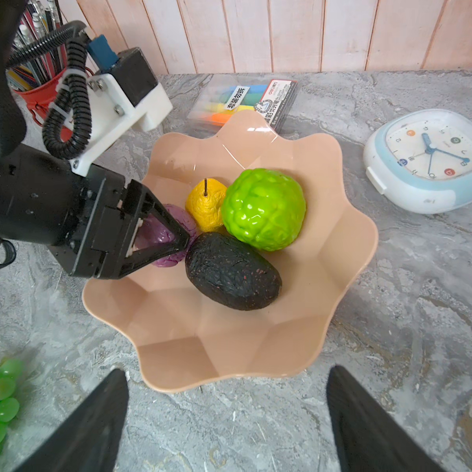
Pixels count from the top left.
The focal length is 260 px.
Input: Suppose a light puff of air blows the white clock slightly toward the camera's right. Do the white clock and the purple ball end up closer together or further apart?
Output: further apart
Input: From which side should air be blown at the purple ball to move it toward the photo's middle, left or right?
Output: left
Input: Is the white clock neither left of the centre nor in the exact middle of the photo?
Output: yes
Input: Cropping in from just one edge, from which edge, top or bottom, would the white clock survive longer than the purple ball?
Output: bottom
